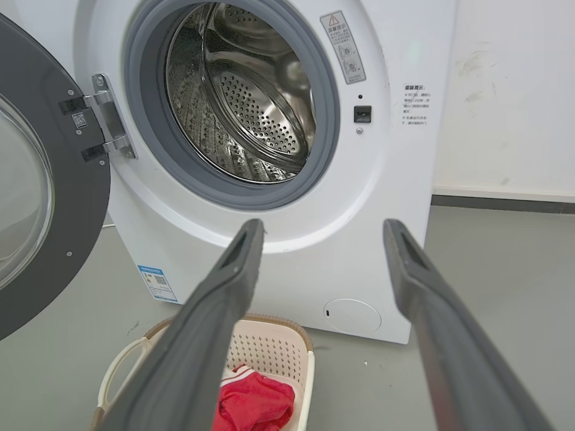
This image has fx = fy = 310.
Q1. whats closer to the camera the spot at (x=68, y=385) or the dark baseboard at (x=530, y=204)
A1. The spot at (x=68, y=385)

